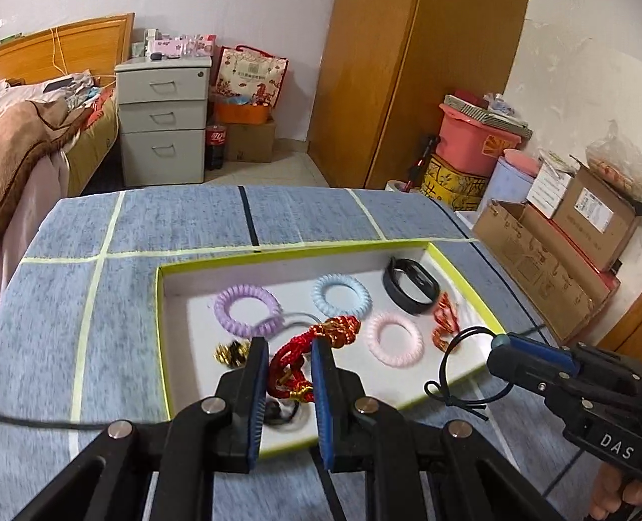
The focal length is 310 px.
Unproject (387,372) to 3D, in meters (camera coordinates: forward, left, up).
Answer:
(0.227, -0.053, -0.087)

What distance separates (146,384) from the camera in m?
0.171

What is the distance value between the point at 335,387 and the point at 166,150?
1362mm

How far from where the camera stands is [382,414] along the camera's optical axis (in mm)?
75

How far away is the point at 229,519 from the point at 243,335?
0.433 ft

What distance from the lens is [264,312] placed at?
244mm

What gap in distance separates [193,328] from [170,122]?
3.903ft

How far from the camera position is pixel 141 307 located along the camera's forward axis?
216 mm

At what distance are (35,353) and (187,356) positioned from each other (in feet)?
0.421

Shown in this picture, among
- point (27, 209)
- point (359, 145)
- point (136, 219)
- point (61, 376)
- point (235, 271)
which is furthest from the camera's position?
point (359, 145)

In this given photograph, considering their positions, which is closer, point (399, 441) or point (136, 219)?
point (399, 441)

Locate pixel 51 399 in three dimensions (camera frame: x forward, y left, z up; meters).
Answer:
(0.133, 0.180, -0.095)

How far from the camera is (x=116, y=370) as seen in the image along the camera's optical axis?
0.169m

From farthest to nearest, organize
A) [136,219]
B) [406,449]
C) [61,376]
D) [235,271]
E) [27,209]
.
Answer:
[27,209]
[136,219]
[235,271]
[61,376]
[406,449]

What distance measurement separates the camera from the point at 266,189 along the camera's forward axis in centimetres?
39.3

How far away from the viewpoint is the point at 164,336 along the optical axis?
0.187 m

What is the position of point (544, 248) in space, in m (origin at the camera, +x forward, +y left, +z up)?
(0.602, -0.543, 0.030)

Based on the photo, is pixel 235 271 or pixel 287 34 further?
pixel 287 34

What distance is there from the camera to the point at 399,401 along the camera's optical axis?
20.9 centimetres

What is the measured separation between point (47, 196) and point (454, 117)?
1218mm

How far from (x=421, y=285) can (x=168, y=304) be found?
24.2cm

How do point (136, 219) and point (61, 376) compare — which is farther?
point (136, 219)

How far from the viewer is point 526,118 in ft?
3.116
